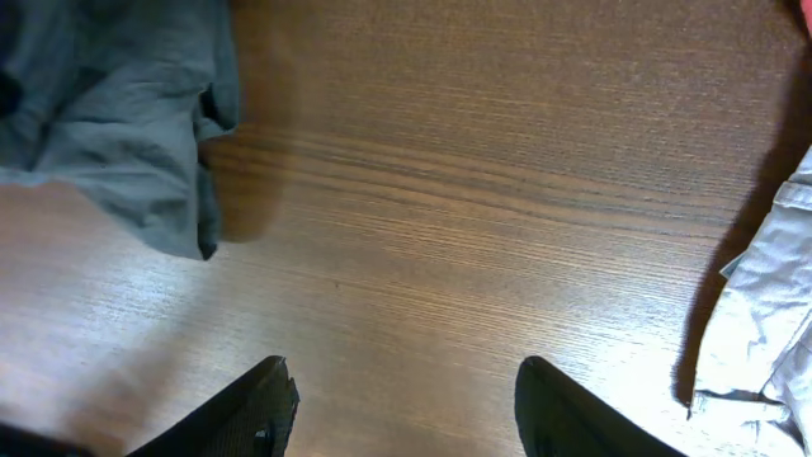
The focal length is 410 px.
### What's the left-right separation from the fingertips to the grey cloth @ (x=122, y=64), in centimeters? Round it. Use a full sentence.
The horizontal offset in the image from the tool tip to the grey cloth @ (x=122, y=64) is 18 cm to the left.

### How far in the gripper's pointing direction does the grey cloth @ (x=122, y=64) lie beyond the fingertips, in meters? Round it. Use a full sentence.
The fingertips would draw even with the grey cloth @ (x=122, y=64) after a forward move of 0.20 m.

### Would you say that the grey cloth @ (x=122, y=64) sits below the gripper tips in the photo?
No.

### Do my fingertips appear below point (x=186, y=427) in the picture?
No.

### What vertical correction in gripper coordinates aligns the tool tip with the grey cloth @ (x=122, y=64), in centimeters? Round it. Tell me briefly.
The gripper should go 6 cm up.

